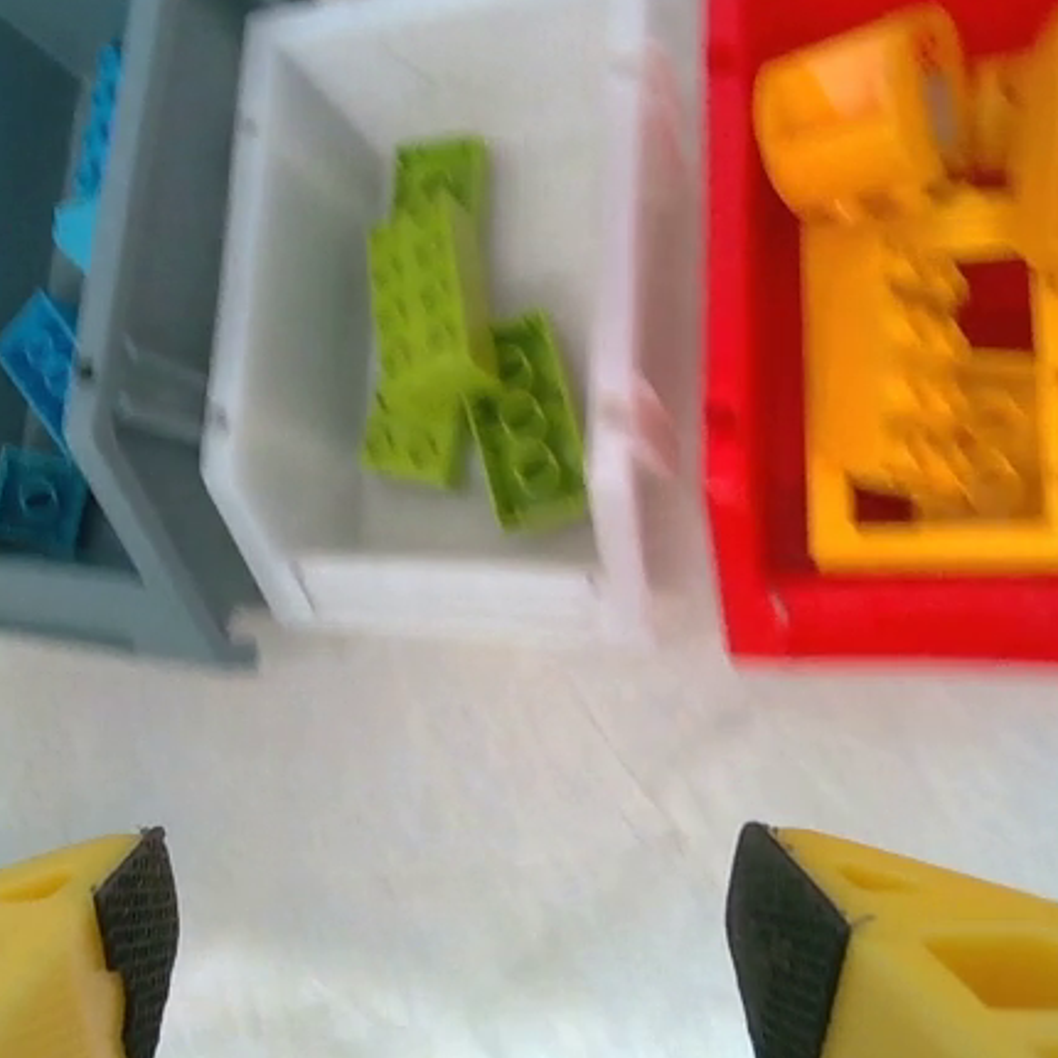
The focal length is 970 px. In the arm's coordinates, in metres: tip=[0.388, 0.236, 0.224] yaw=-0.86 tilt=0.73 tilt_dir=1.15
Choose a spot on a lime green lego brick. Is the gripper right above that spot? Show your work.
Lime green lego brick: pixel (525, 426)
Going straight down, the gripper lands at: (701, 758)
Offset right in the picture: about -0.044 m
Offset up in the picture: about 0.100 m
Picture right, in the arm's axes = (cos(yaw), sin(yaw)) = (cos(-0.86), sin(-0.86)) = (0.652, -0.758)
Picture up, in the arm's axes = (-sin(yaw), cos(yaw)) = (0.758, 0.652)
Move = offset right * picture right + offset up * picture up = -0.044 * (0.652, -0.758) + 0.100 * (0.758, 0.652) = (0.047, 0.099) m
Target = tip + move = (0.388, 0.236) + (0.047, 0.099) = (0.435, 0.335) m
Length of the move = sqrt(0.047^2 + 0.099^2) = 0.110 m
Lined up (within 0.02 m)? 0.110 >= 0.02, so no
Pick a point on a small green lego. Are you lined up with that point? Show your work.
Small green lego: pixel (409, 446)
Going straight down, the gripper lands at: (701, 758)
Offset right in the picture: about -0.082 m
Offset up in the picture: about 0.097 m
Picture right, in the arm's axes = (cos(yaw), sin(yaw)) = (cos(-0.86), sin(-0.86)) = (0.652, -0.758)
Picture up, in the arm's axes = (-sin(yaw), cos(yaw)) = (0.758, 0.652)
Move = offset right * picture right + offset up * picture up = -0.082 * (0.652, -0.758) + 0.097 * (0.758, 0.652) = (0.020, 0.125) m
Target = tip + move = (0.388, 0.236) + (0.020, 0.125) = (0.408, 0.361) m
Length of the move = sqrt(0.020^2 + 0.125^2) = 0.127 m
Lined up (within 0.02 m)? 0.127 >= 0.02, so no
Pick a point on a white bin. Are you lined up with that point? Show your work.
White bin: pixel (530, 57)
Going straight down, the gripper lands at: (701, 758)
Offset right in the picture: about -0.030 m
Offset up in the picture: about 0.203 m
Picture right, in the arm's axes = (cos(yaw), sin(yaw)) = (cos(-0.86), sin(-0.86)) = (0.652, -0.758)
Picture up, in the arm's axes = (-sin(yaw), cos(yaw)) = (0.758, 0.652)
Move = offset right * picture right + offset up * picture up = -0.030 * (0.652, -0.758) + 0.203 * (0.758, 0.652) = (0.134, 0.155) m
Target = tip + move = (0.388, 0.236) + (0.134, 0.155) = (0.522, 0.391) m
Length of the move = sqrt(0.134^2 + 0.155^2) = 0.205 m
Lined up (within 0.02 m)? 0.205 >= 0.02, so no
